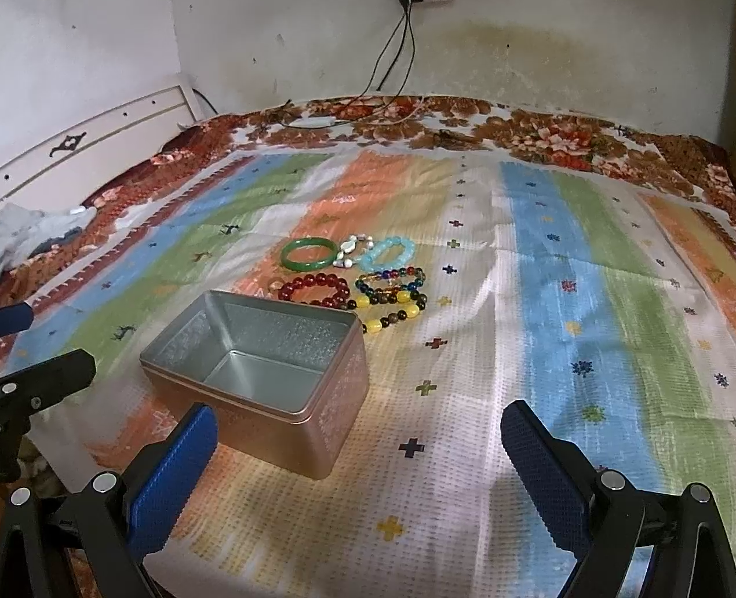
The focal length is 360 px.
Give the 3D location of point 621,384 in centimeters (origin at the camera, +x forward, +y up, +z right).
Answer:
(25.1, -7.3, 22.5)

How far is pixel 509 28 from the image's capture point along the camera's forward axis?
787 mm

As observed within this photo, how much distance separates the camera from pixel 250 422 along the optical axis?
0.621ft

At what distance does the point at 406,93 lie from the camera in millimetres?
1024

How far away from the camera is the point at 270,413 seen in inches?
7.00

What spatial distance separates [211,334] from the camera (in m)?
0.286

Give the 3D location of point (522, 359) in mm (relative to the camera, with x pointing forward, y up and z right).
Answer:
(285, -51, 133)

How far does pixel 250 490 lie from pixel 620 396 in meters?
0.299

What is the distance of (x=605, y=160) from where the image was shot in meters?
0.736

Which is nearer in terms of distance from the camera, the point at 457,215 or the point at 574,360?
the point at 574,360

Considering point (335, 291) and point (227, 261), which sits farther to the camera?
point (227, 261)

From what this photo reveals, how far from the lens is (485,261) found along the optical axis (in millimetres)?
405

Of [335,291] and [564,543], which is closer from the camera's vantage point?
[564,543]

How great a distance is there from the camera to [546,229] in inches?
18.24

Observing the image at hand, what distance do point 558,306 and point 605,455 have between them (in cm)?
17.8

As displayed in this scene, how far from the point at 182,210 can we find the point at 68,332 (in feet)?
1.160

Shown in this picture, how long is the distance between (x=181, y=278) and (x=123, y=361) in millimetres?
149

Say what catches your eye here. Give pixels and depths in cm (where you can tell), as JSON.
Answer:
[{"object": "striped cloth", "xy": [568, 337], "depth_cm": 30.6}, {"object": "green bangle", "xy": [308, 254]}, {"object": "empty metal tin", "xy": [262, 367], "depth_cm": 29.5}]
